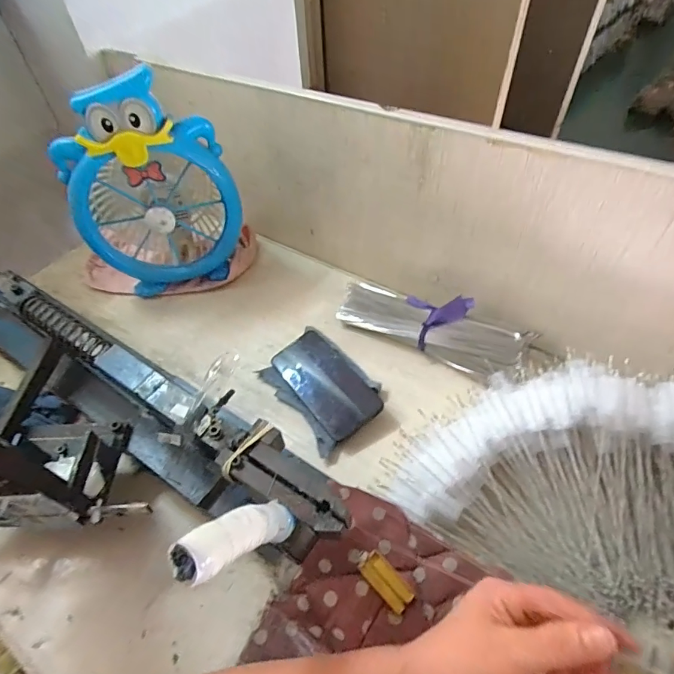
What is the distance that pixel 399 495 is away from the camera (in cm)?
44.4

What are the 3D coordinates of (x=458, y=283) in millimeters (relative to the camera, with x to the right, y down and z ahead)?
(168, -74, 597)

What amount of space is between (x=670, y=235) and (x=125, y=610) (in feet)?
2.120

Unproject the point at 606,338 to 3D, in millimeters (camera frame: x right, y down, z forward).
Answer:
(328, 2, 526)

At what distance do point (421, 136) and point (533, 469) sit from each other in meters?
0.382

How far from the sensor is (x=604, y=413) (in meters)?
0.444

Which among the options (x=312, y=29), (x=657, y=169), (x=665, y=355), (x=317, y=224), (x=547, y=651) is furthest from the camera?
(x=312, y=29)

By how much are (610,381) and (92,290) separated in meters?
0.761

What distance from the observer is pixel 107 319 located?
2.198 ft

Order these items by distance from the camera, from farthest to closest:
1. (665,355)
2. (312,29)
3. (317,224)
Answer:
(312,29)
(317,224)
(665,355)

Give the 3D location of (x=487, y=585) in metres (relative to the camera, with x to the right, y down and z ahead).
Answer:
(0.102, 0.167, 0.291)

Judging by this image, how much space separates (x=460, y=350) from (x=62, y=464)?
470 millimetres

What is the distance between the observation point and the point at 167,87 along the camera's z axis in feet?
2.114

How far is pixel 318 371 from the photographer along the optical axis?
576 mm

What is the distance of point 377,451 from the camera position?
525mm

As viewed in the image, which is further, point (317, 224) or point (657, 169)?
point (317, 224)

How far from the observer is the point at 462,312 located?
56.1 cm

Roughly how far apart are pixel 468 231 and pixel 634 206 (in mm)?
174

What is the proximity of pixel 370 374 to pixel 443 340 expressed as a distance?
0.107 m

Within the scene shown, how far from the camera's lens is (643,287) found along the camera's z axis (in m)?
0.465

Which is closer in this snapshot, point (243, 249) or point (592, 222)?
point (592, 222)

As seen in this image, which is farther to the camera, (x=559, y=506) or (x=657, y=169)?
(x=559, y=506)

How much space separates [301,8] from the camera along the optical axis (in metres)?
1.326
